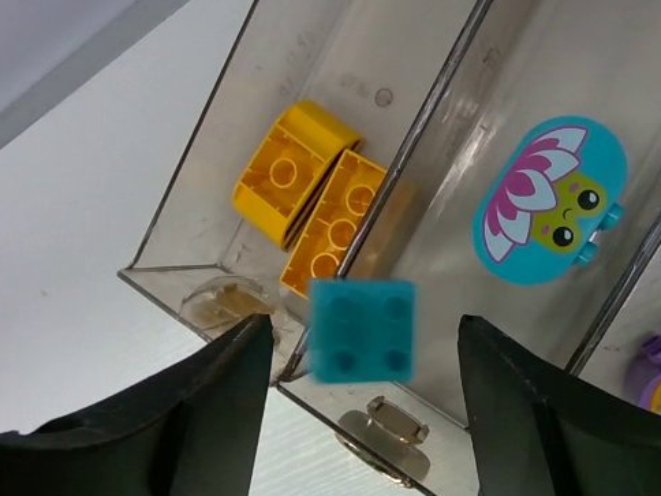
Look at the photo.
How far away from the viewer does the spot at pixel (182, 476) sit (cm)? 8.3 centimeters
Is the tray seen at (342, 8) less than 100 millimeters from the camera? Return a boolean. false
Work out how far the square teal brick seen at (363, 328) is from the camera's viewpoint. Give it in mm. 141 millimeters
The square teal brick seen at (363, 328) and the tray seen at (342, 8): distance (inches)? 6.7 inches
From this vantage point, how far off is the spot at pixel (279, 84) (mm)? 237 millimeters
